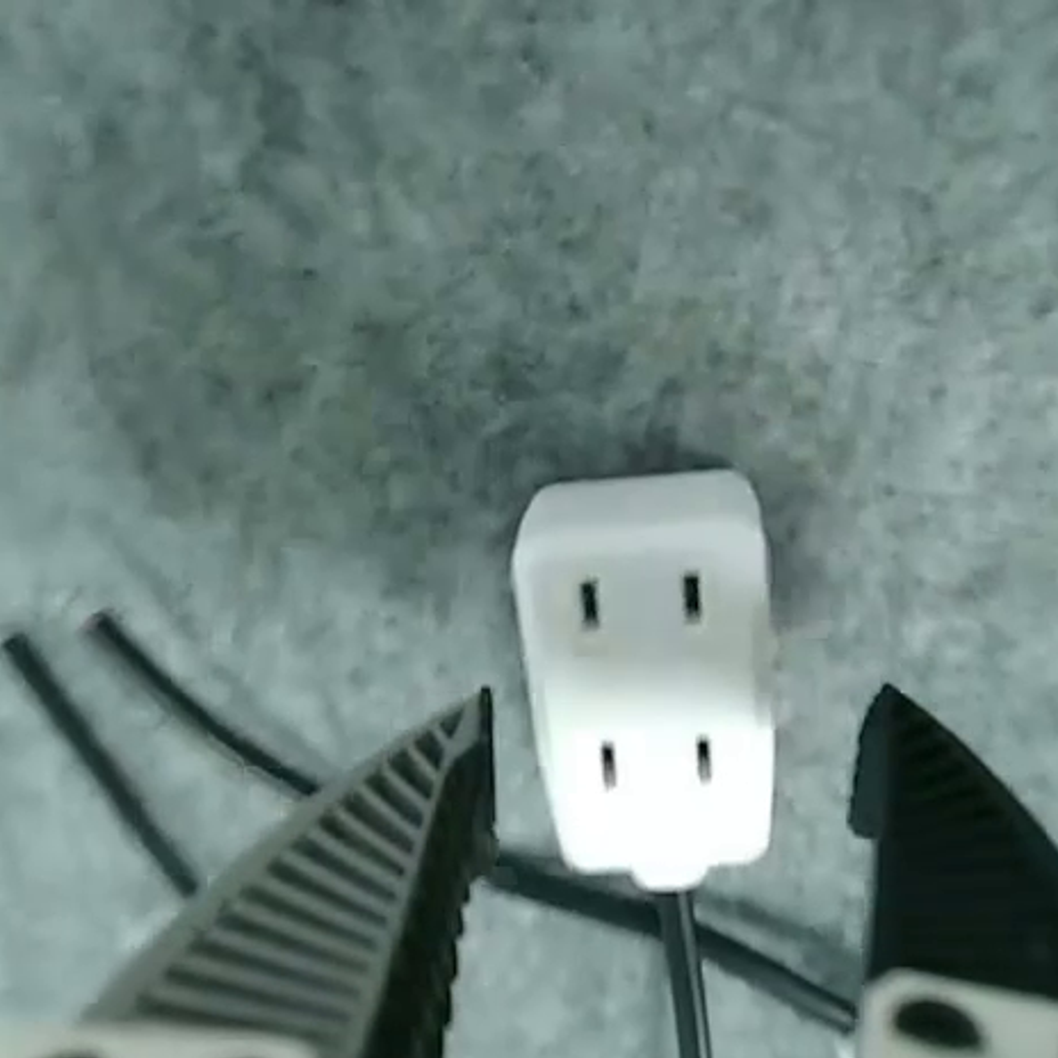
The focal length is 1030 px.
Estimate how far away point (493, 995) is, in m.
0.176
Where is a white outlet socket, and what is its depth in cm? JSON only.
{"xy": [644, 671], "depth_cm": 12.1}
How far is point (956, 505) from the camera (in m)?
0.131
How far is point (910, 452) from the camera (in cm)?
12.9
